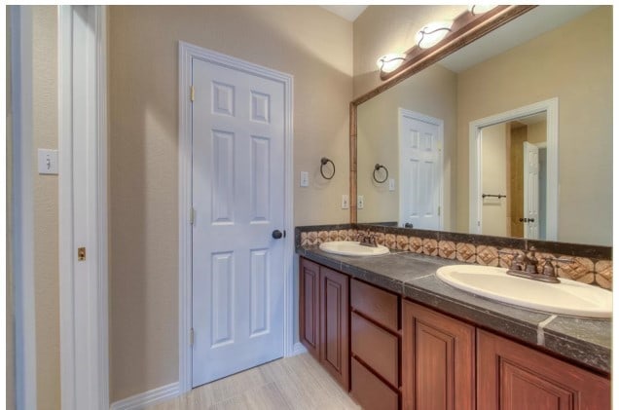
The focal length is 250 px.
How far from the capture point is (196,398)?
1.43 m

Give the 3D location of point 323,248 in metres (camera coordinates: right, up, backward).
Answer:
(0.09, -0.29, -1.66)

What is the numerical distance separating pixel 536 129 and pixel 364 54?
134 centimetres

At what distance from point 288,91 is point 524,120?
1.36m

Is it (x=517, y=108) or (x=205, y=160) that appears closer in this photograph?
(x=517, y=108)

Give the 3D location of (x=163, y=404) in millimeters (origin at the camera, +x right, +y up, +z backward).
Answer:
(-805, -1103, -1384)

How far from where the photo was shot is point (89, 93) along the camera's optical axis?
106 centimetres

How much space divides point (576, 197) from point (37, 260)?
7.12 feet

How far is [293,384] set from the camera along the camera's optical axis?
1544 mm

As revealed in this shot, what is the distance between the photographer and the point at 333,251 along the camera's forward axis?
5.09ft

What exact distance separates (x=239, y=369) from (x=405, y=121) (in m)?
1.98

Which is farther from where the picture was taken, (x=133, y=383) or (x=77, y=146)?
(x=133, y=383)

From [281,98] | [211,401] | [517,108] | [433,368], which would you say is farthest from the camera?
[281,98]

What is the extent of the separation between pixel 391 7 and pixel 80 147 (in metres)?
1.99

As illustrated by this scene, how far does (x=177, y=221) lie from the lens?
1435 mm

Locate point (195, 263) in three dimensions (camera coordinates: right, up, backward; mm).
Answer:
(-679, -347, -1486)

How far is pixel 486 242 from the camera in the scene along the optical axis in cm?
123

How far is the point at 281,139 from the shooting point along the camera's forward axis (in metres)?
1.75

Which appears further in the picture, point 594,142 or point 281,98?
point 281,98

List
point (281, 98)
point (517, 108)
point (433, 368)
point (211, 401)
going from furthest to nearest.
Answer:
point (281, 98), point (211, 401), point (517, 108), point (433, 368)

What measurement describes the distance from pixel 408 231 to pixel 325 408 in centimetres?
113

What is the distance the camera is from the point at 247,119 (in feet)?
5.36

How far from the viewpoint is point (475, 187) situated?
136 cm
